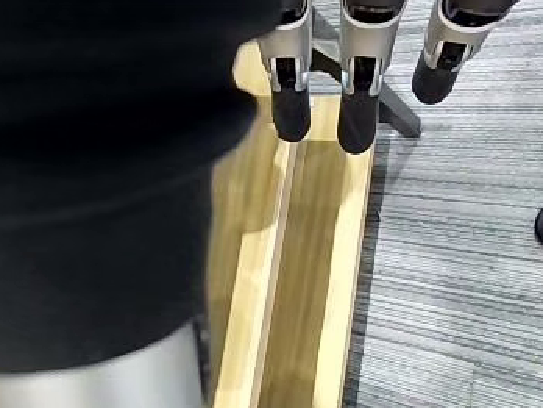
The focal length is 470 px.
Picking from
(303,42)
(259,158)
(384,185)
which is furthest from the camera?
(384,185)

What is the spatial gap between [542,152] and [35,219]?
21.95 inches

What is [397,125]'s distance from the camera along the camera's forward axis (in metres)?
0.547

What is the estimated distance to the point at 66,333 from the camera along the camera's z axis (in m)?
0.053

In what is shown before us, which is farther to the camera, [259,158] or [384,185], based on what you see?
[384,185]

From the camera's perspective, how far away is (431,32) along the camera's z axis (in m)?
0.126

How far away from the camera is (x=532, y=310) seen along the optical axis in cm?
49.2

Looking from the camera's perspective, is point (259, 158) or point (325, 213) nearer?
point (259, 158)

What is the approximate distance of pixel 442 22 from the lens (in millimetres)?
117

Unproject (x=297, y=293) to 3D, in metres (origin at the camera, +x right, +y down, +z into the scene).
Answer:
(0.029, 0.098, 0.529)

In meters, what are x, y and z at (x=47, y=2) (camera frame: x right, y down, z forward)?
(-0.018, -0.017, 0.039)

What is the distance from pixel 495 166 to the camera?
521mm

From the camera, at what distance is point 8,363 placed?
0.053 m

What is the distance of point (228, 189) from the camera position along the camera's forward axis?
37.5cm

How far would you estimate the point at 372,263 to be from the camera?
59.3cm

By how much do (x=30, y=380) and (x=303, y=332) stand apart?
0.487 meters

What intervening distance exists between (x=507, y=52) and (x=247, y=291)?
418 millimetres

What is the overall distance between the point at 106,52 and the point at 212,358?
0.347 metres

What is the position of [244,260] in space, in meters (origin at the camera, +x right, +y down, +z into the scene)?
(-0.020, 0.043, 0.367)

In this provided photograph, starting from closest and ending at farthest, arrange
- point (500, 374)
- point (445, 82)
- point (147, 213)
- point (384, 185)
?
point (147, 213), point (445, 82), point (500, 374), point (384, 185)

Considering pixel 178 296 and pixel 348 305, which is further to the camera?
pixel 348 305

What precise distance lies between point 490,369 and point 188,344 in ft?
1.766

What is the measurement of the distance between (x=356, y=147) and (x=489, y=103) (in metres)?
0.428
